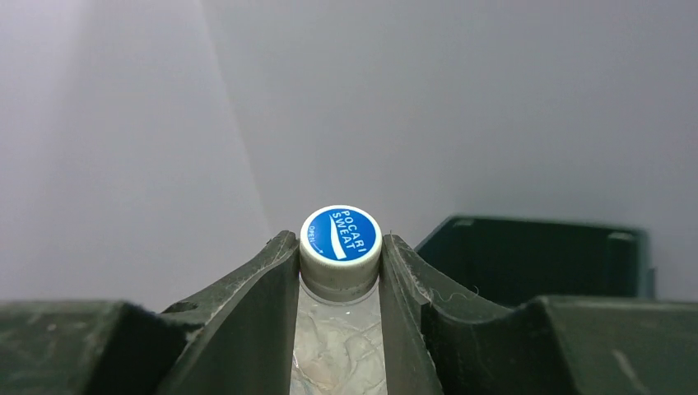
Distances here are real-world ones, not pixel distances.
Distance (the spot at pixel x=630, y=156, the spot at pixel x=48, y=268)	98 cm
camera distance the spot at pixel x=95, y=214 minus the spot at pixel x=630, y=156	16 cm
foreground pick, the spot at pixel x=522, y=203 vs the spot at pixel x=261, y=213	The spot at pixel x=522, y=203
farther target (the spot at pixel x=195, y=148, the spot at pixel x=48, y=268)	The spot at pixel x=195, y=148
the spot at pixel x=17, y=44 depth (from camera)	59 cm
